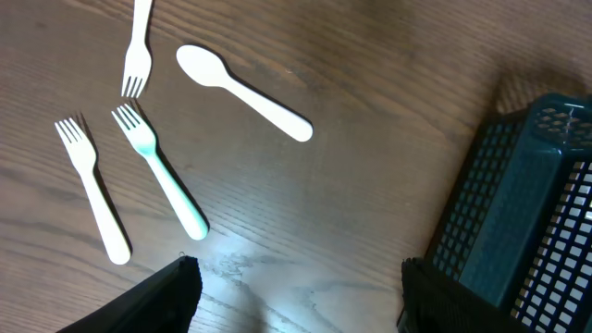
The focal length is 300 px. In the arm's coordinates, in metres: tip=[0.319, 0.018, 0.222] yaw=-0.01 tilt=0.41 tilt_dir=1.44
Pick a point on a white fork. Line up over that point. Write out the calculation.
White fork: pixel (79, 146)
Where the gripper would land: (285, 187)
Error right in the image ≈ -0.219 m
Error up in the image ≈ 0.042 m
Image right, in the arm's axes = (cos(yaw), sin(yaw)) = (cos(-0.01), sin(-0.01)) = (1.000, -0.010)
Image up, in the arm's axes = (-sin(yaw), cos(yaw)) = (0.010, 1.000)
Move = error right * image right + error up * image up = -0.219 * (1.000, -0.010) + 0.042 * (0.010, 1.000) = (-0.219, 0.044) m
Goal = tip + move = (0.319, 0.018) + (-0.219, 0.044) = (0.100, 0.062) m
Distance to move = sqrt((-0.219)^2 + 0.044^2) = 0.223 m
Already lined up (within 0.02 m)? 0.223 >= 0.02, so no
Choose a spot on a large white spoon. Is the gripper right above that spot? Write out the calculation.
Large white spoon: pixel (200, 63)
Where the gripper would land: (285, 187)
Error right in the image ≈ -0.090 m
Error up in the image ≈ 0.129 m
Image right, in the arm's axes = (cos(yaw), sin(yaw)) = (cos(-0.01), sin(-0.01)) = (1.000, -0.010)
Image up, in the arm's axes = (-sin(yaw), cos(yaw)) = (0.010, 1.000)
Move = error right * image right + error up * image up = -0.090 * (1.000, -0.010) + 0.129 * (0.010, 1.000) = (-0.089, 0.130) m
Goal = tip + move = (0.319, 0.018) + (-0.089, 0.130) = (0.230, 0.148) m
Distance to move = sqrt((-0.089)^2 + 0.130^2) = 0.158 m
Lined up (within 0.02 m)? 0.158 >= 0.02, so no
